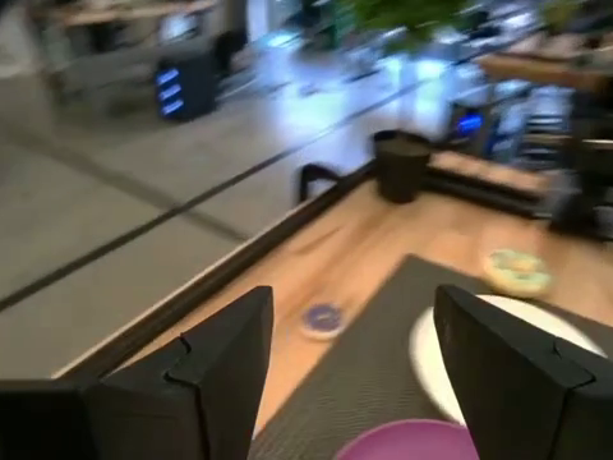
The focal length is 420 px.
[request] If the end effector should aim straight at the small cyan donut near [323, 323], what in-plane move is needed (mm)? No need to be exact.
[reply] I'd say 7 millimeters to the left and 203 millimeters down.
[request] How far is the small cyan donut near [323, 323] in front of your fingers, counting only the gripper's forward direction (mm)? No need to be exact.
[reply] Around 315 millimeters forward.
